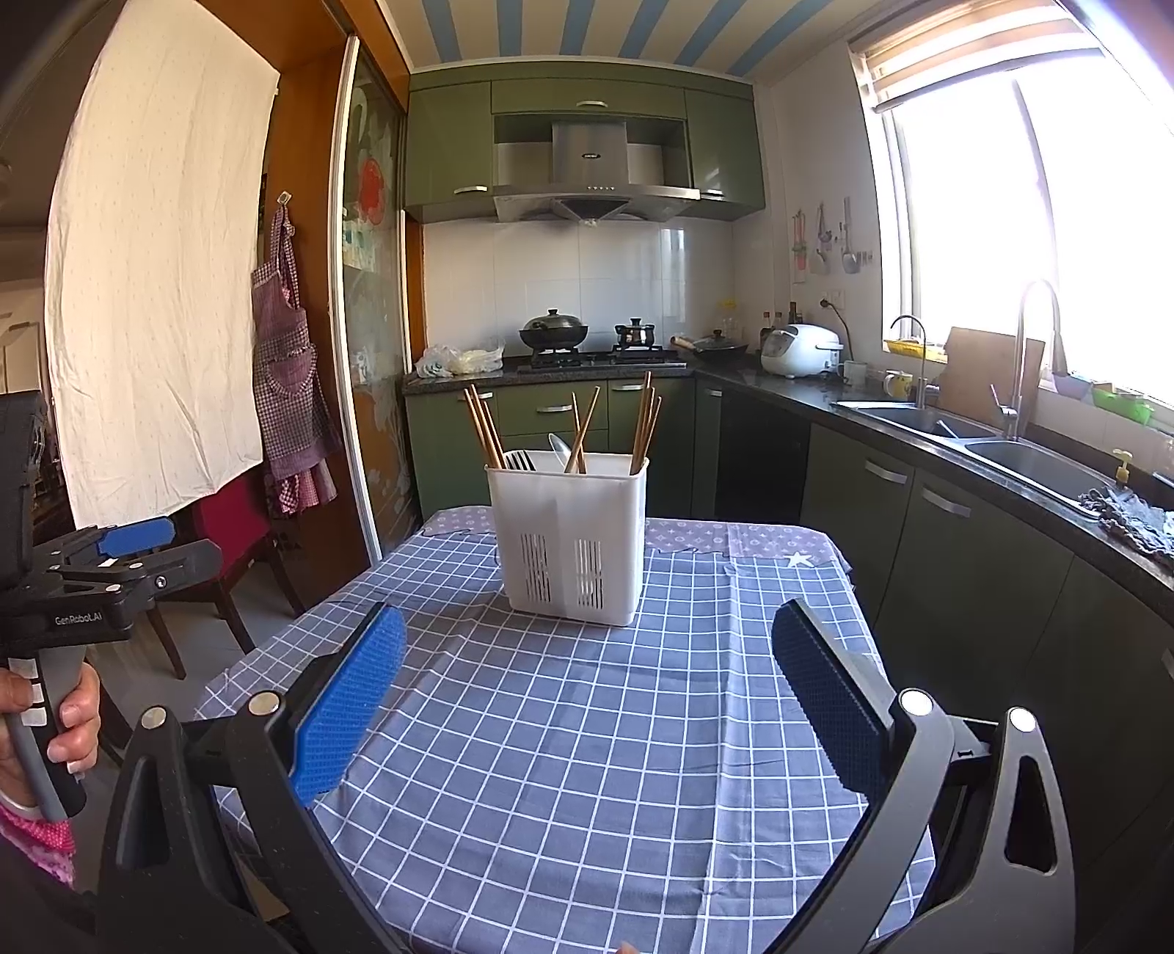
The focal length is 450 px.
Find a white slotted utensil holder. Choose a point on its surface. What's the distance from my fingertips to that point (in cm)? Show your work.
Where the fingertips would meet: at (586, 609), depth ≈ 12.9 cm
White slotted utensil holder: at (571, 540), depth ≈ 40.7 cm
Ahead = object depth − fingertip depth = 40.7 − 12.9 = 27.8 cm
Right of the fingertips ≈ -1.2 cm
Down from the fingertips ≈ 1.4 cm
Total distance = √(ahead² + right² + down²) = √(27.8² + (-1.2)² + 1.4²) = 27.9 cm
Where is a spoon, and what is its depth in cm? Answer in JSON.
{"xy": [560, 448], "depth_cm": 42.2}
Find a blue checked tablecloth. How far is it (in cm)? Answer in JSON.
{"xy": [588, 734], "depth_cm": 30.4}
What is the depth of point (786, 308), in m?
1.920
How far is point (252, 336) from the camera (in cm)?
108.9
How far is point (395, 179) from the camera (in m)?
1.594
